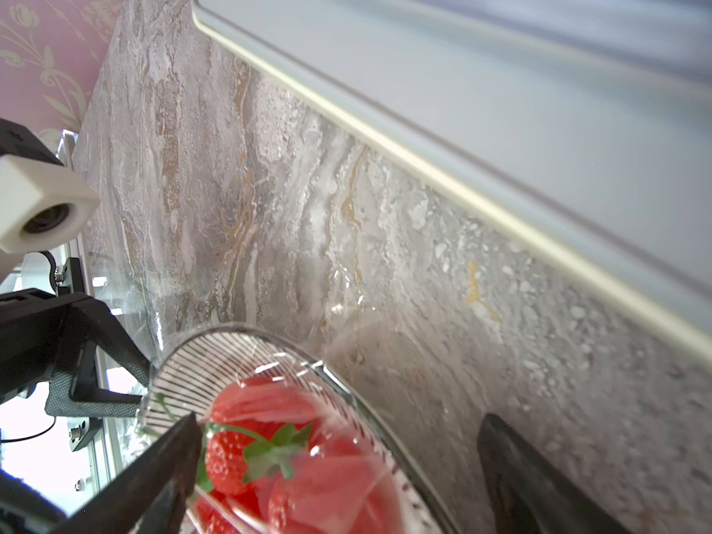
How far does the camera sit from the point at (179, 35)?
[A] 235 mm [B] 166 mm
[A]

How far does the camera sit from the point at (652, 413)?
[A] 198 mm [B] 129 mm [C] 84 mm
[C]

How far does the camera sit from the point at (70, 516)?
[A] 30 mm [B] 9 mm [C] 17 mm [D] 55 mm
[D]

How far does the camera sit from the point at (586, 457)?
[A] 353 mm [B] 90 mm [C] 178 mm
[B]

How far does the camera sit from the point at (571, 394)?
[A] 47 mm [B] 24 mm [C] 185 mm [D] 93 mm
[D]

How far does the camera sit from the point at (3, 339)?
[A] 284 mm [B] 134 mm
[B]

